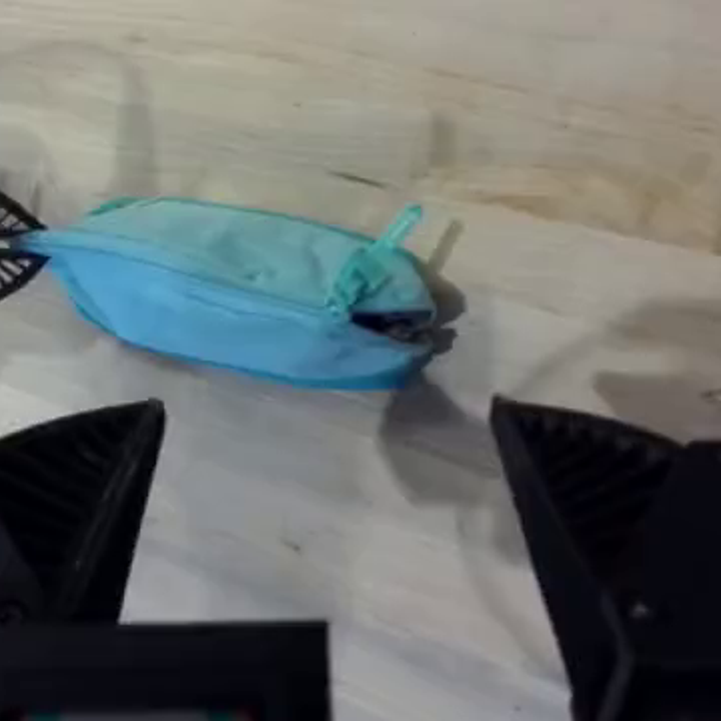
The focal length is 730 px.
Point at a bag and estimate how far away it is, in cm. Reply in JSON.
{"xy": [265, 293], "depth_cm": 33.2}
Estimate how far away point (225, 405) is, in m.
0.434
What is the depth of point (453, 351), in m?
0.390
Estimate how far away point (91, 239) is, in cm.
36.2
